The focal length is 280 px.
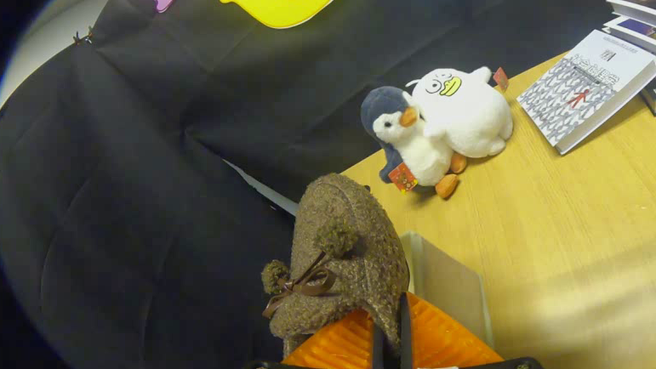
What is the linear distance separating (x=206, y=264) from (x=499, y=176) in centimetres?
83.3

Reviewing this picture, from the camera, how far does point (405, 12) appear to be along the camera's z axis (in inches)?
21.73

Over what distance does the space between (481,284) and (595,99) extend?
0.362 meters

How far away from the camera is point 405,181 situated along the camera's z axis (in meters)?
0.464

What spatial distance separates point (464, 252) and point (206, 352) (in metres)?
0.797

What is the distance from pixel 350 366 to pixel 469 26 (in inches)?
30.48

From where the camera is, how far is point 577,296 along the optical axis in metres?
0.205

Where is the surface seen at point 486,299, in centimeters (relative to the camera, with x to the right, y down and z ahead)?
(20.6, 18.4, 30.5)

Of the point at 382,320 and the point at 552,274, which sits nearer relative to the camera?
the point at 382,320

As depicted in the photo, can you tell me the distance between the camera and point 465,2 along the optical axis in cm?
48.3

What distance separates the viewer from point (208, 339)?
66.8 centimetres

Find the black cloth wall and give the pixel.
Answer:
[129, 211]

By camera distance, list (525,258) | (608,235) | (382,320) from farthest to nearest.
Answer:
(525,258) → (608,235) → (382,320)

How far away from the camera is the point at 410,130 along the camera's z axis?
16.81 inches

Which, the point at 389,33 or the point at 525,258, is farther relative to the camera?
the point at 389,33

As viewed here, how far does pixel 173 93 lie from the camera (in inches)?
31.79

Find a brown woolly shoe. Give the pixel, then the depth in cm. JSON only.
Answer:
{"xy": [342, 258], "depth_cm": 13.2}

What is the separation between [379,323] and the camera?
4.15 inches

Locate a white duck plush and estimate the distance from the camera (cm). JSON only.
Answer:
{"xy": [464, 113], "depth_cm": 39.1}

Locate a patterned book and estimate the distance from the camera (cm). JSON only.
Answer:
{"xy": [588, 89], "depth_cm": 25.9}

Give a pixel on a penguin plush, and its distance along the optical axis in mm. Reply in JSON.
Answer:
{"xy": [404, 139], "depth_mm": 438}

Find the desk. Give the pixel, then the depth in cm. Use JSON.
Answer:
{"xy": [588, 211], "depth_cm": 24.3}

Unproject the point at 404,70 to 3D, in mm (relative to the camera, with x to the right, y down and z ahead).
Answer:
(190, -355, 672)
